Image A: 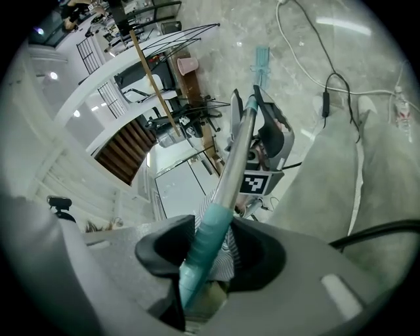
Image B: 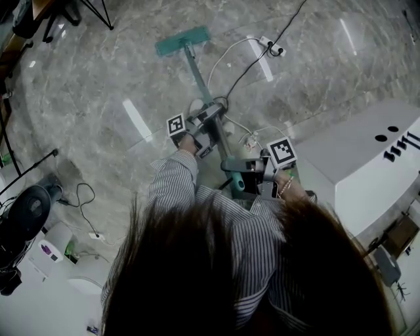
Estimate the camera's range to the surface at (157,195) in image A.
3.25 metres

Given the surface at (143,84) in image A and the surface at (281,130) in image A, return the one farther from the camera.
The surface at (143,84) in image A

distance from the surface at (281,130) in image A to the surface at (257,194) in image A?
0.11 metres

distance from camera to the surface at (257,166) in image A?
0.15 metres

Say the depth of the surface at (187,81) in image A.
1.31 metres

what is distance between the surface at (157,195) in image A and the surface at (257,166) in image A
3.85 metres

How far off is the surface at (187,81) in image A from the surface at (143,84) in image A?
0.80 metres

